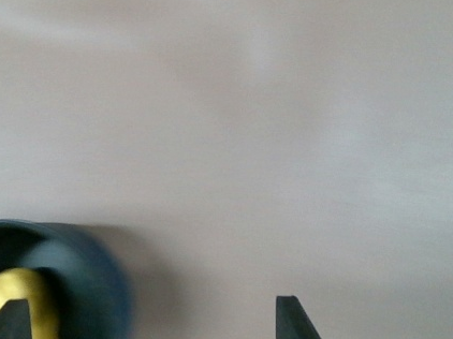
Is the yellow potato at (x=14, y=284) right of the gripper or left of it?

left

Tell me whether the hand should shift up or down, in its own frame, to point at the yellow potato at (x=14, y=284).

down

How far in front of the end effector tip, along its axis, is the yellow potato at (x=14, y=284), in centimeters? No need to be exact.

17 centimeters

